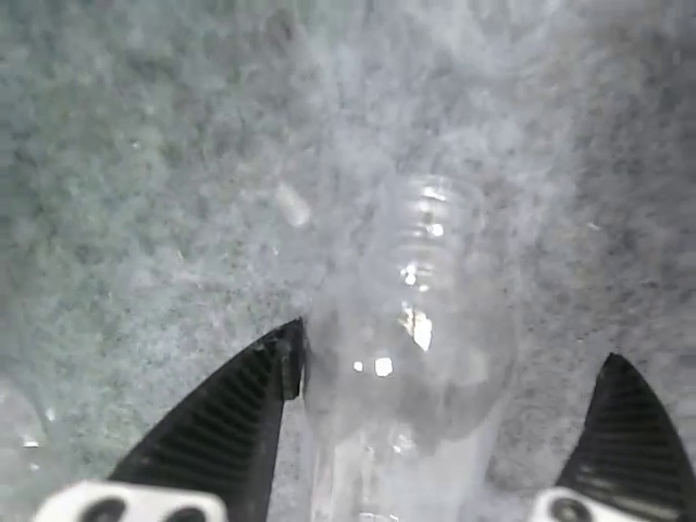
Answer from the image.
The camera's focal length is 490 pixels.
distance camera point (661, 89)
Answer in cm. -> 10.2
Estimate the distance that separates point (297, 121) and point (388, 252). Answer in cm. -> 3.6
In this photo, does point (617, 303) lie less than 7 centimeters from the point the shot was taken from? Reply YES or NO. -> NO
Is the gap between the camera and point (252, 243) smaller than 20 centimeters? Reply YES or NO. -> YES
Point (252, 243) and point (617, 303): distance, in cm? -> 9.2
